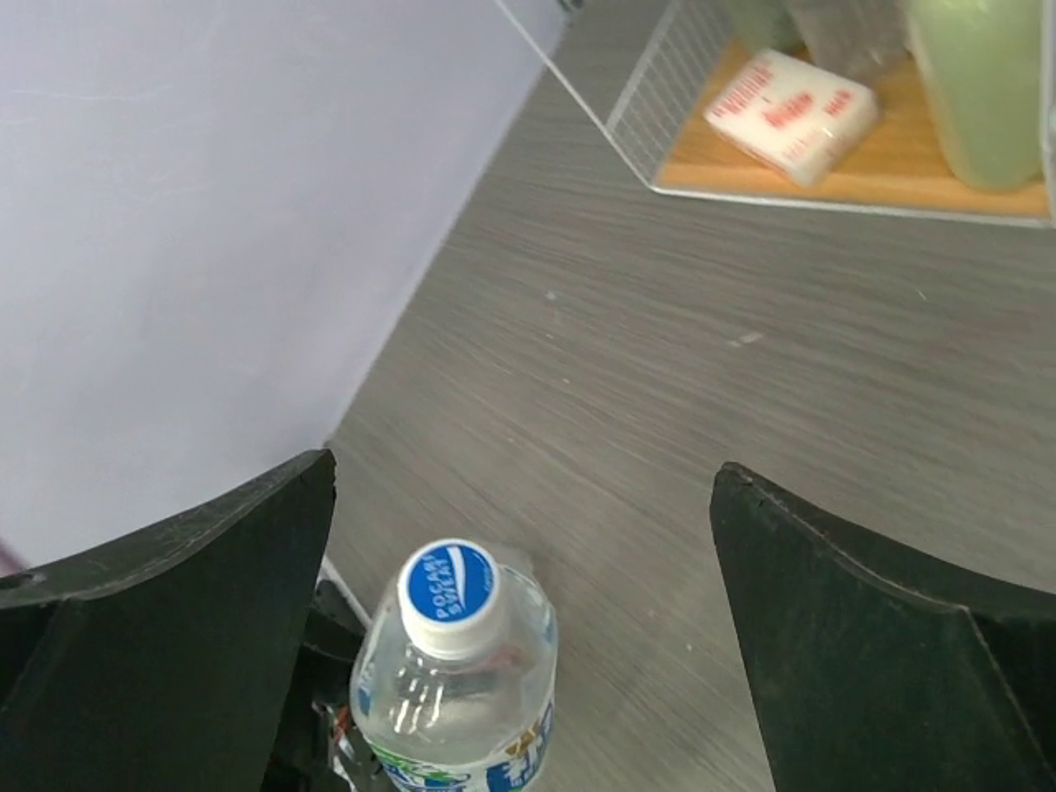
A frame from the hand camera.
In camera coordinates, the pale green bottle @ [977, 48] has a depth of 0.300 m.
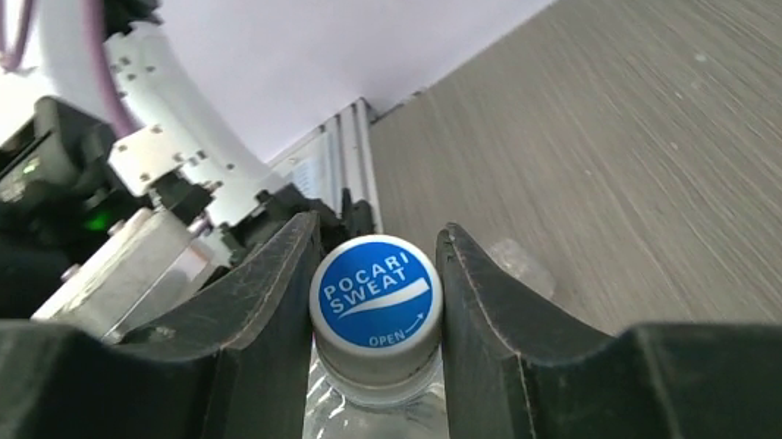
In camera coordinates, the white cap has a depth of 0.119 m.
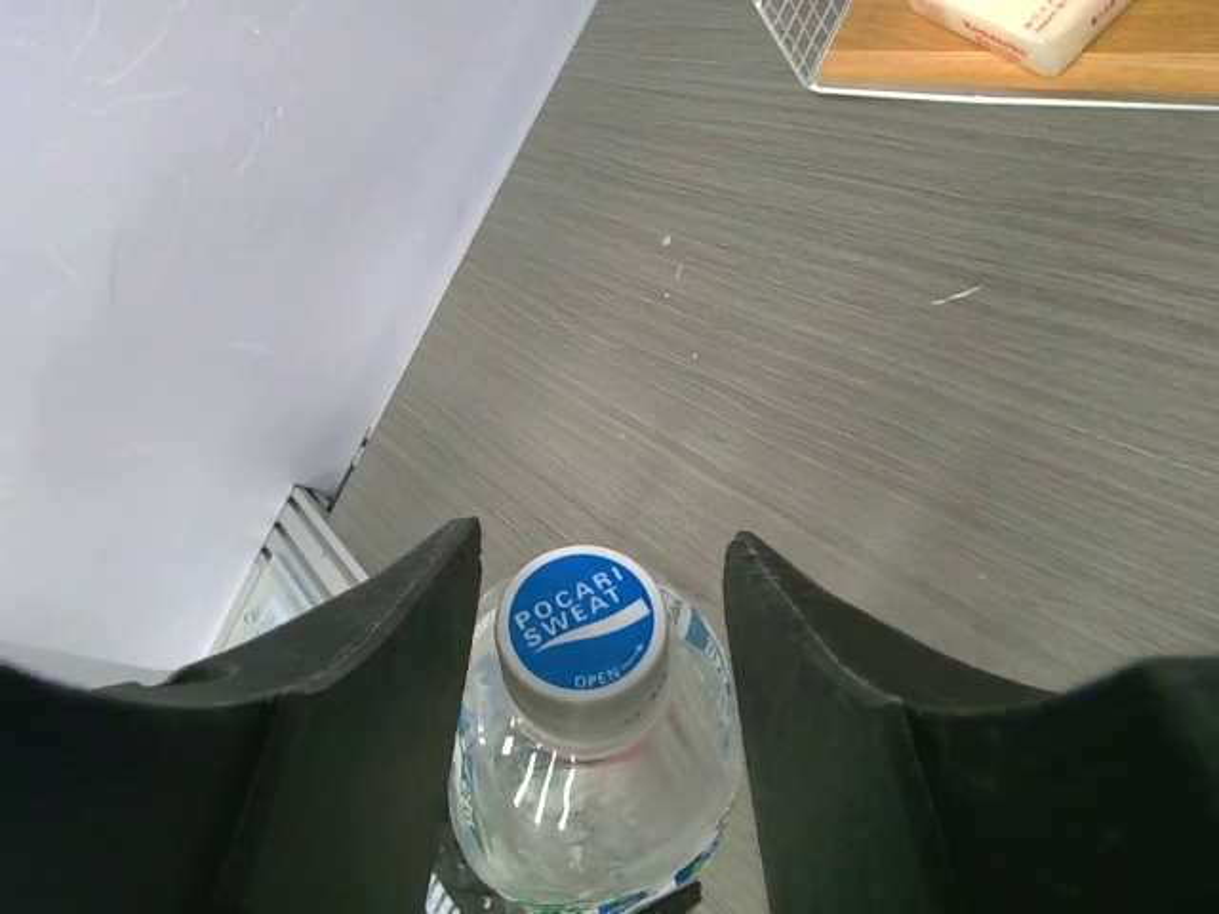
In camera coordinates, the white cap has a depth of 0.133 m.
